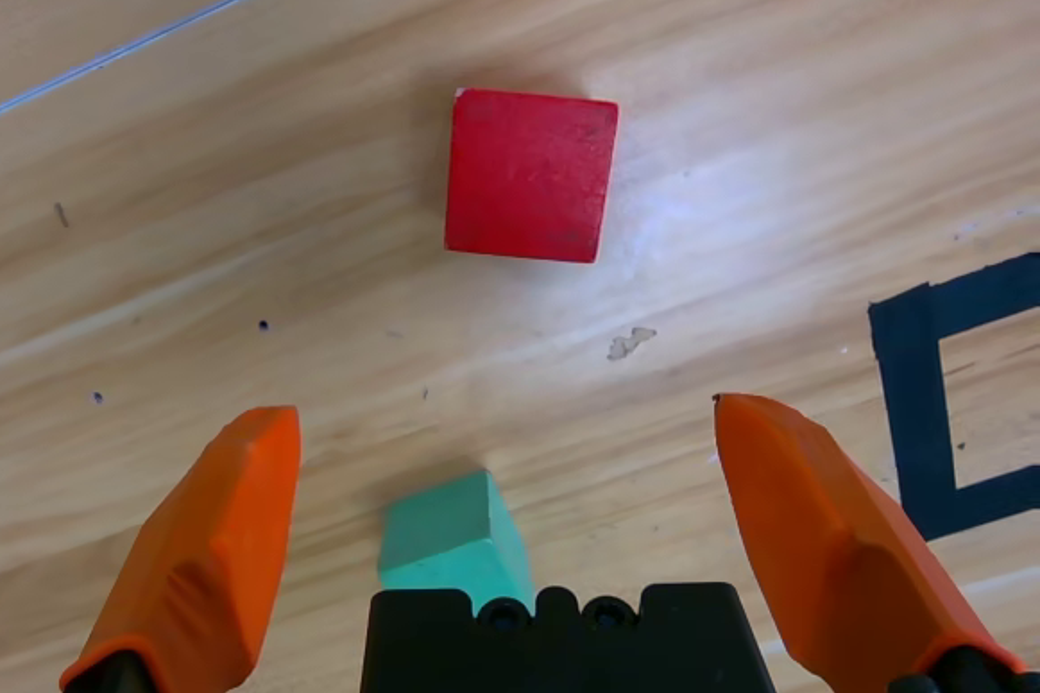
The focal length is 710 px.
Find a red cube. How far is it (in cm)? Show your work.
Location: (528, 153)
Endpoints: (521, 257), (537, 95)
Span in the image = √((537 − 521)² + (257 − 95)²) = 163 px
True span ≈ 3.9 cm
Distance from the camera = focal length × true span / span in the image = 710 × 3.9 / 163 = 17.0 cm
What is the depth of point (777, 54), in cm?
20.0
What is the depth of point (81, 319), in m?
0.234
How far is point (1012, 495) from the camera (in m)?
0.257
